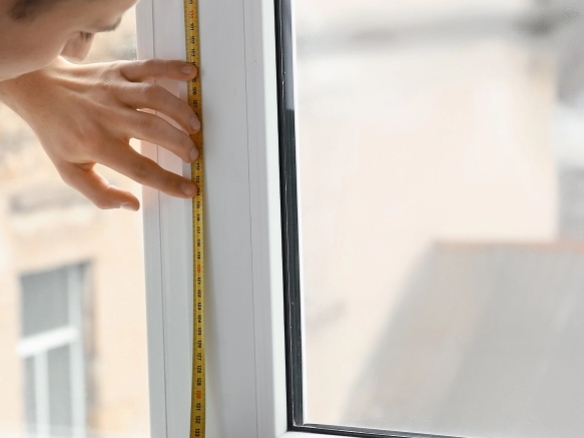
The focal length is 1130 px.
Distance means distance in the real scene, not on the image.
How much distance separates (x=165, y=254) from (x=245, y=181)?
0.41ft

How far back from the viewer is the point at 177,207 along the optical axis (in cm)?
116

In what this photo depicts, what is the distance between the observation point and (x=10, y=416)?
4.51ft

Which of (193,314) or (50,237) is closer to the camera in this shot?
(193,314)

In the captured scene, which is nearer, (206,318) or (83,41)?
(83,41)

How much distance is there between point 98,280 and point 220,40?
37 centimetres

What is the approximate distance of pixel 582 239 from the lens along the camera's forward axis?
3.51 feet

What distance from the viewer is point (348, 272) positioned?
3.82 feet

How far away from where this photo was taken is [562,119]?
41.8 inches

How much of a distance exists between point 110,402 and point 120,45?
0.42 metres

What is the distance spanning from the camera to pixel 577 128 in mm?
1058

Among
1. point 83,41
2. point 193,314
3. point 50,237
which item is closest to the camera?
point 83,41

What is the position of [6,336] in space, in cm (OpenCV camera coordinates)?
(-36, 15, 141)

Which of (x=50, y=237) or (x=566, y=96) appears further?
(x=50, y=237)

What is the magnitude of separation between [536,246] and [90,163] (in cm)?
45

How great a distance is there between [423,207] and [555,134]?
0.15 metres

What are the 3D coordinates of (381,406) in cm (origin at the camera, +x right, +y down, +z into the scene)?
(9, 19, 116)

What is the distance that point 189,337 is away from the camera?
1.19 metres

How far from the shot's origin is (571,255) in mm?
1076

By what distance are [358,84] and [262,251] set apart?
0.19 meters

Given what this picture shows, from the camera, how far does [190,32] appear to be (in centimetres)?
113

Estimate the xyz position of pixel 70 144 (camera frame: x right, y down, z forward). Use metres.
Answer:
(-0.22, -0.08, 1.13)

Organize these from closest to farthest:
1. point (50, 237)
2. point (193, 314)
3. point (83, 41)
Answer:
point (83, 41)
point (193, 314)
point (50, 237)
